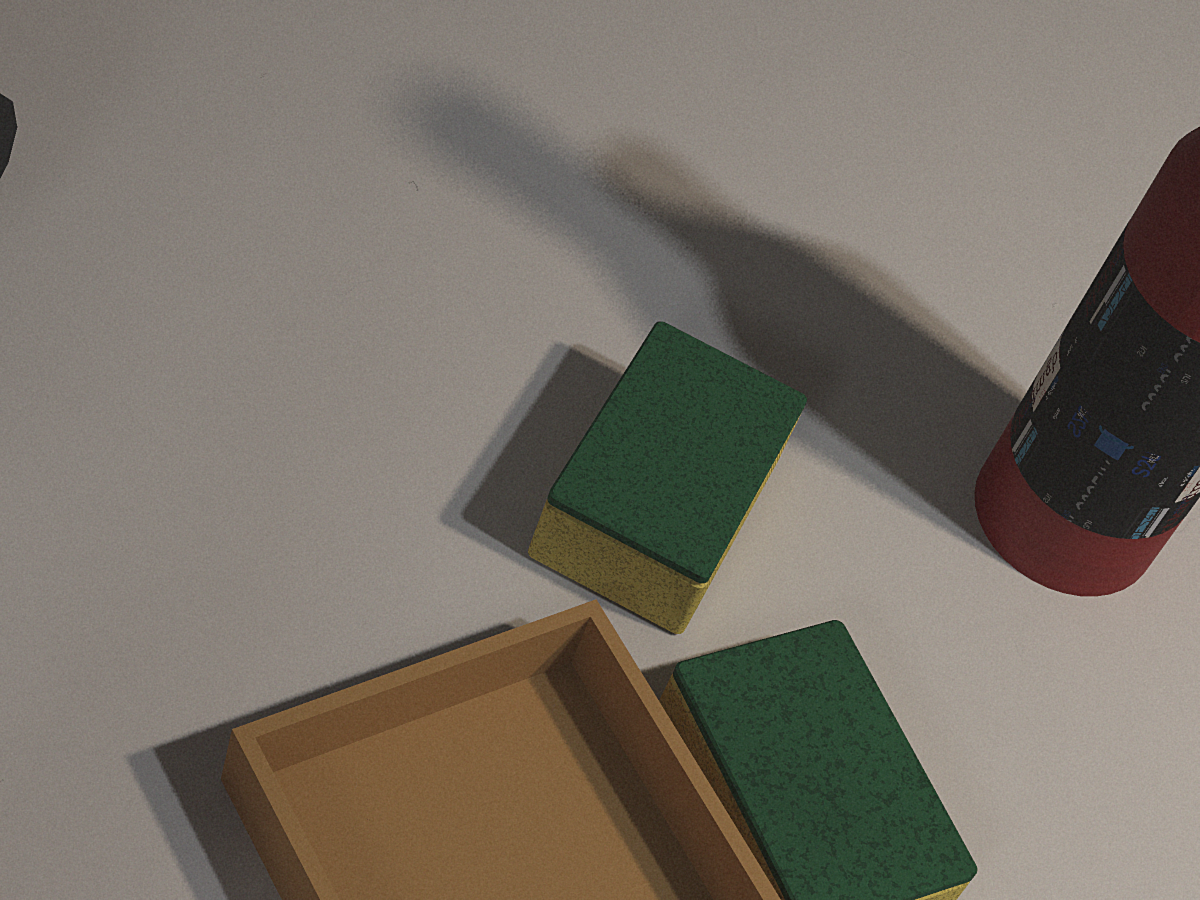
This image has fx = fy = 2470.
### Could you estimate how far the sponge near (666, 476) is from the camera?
approx. 35.2 in

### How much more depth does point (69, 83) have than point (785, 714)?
approx. 5.5 in

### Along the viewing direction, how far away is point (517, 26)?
approx. 42.4 in

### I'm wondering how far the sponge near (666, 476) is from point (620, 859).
approx. 5.6 in

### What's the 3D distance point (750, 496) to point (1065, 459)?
approx. 4.7 in

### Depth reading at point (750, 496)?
approx. 35.3 in

